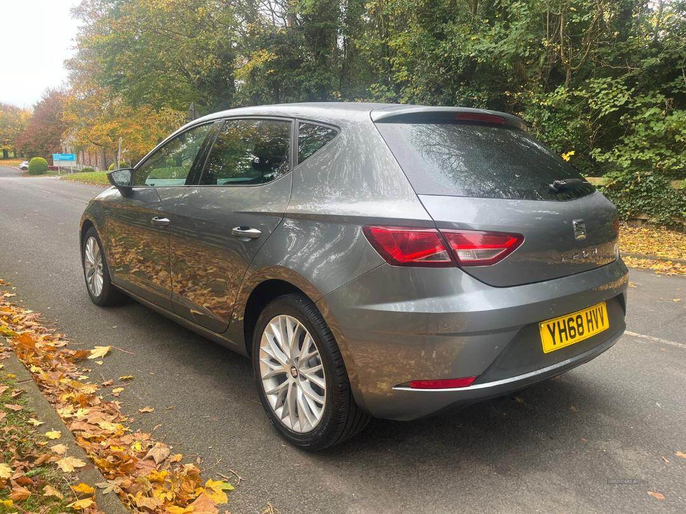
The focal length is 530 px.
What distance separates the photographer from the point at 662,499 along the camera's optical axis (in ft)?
7.59

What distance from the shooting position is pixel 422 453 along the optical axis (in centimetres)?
269

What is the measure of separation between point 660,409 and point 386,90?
47.5 feet

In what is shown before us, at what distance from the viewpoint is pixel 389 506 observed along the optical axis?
90.2 inches

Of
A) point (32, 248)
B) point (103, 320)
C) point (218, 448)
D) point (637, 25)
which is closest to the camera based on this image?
point (218, 448)

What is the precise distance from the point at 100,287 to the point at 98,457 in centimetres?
280

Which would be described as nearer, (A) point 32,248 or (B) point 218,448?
(B) point 218,448

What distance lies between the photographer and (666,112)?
10422 millimetres

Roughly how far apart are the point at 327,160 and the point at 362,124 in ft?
0.81

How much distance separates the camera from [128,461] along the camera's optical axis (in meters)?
2.49

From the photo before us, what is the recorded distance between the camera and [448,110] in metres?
2.71

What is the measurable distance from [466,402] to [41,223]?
11058 mm

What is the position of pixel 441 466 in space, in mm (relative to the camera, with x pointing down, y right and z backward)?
(1017, 475, -2576)

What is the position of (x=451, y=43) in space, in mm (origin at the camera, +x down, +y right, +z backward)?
(-5349, 2726, -13312)

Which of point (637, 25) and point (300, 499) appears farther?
point (637, 25)

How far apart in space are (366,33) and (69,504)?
18850 millimetres

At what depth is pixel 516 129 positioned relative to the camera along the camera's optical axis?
3.04 m

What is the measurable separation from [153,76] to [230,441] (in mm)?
28023

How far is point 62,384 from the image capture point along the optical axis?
3314 millimetres

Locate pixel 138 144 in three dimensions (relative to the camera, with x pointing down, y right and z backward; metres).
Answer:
(-7.10, -12.90, -33.50)

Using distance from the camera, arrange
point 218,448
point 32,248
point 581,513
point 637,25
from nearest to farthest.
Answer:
1. point 581,513
2. point 218,448
3. point 32,248
4. point 637,25

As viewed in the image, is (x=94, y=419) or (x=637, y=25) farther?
(x=637, y=25)

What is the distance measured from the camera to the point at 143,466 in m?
2.50
